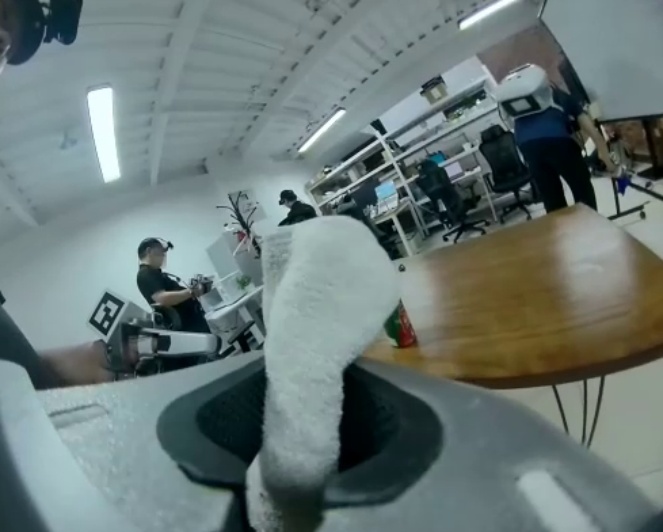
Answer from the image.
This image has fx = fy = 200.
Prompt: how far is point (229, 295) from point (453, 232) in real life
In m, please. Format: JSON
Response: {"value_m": 2.88}

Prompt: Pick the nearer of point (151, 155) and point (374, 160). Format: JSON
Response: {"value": "point (151, 155)"}

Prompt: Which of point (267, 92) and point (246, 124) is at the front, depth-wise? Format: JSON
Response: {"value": "point (267, 92)"}

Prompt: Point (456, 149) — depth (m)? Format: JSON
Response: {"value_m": 3.64}

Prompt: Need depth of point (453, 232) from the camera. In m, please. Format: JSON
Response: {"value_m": 2.65}

